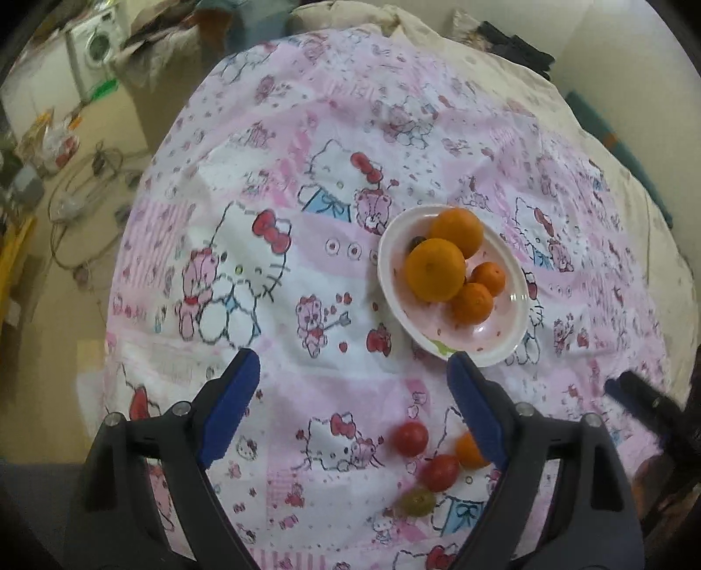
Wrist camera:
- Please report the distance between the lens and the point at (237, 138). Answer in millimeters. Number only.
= 274
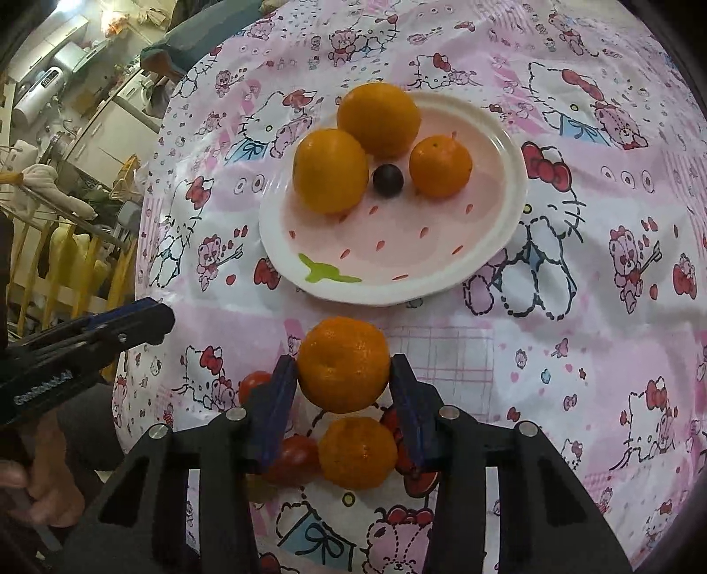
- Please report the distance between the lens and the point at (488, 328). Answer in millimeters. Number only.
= 133
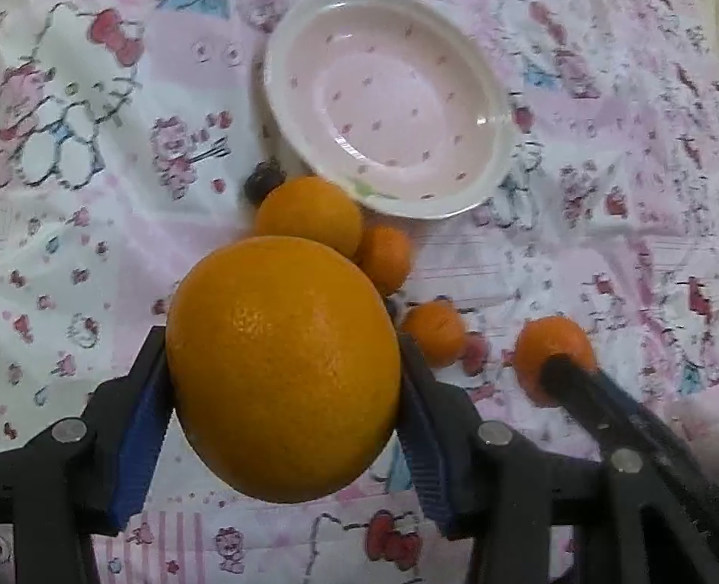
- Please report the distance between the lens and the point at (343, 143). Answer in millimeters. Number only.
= 322
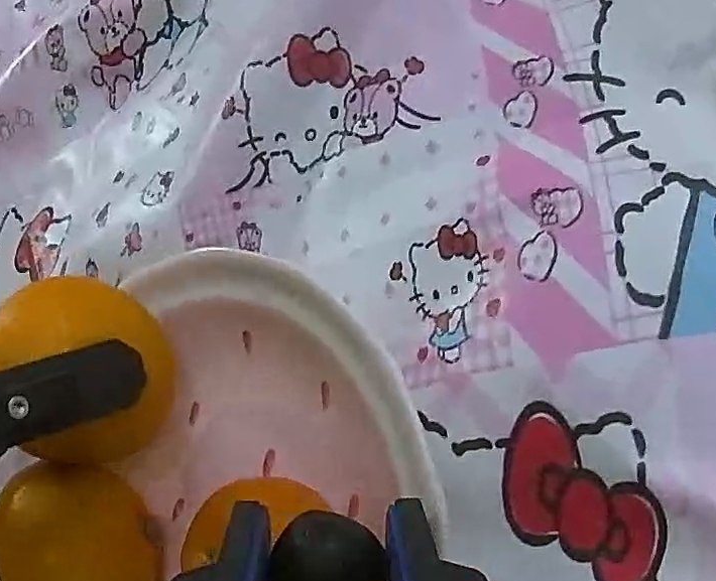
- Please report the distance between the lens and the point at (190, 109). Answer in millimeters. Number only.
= 251
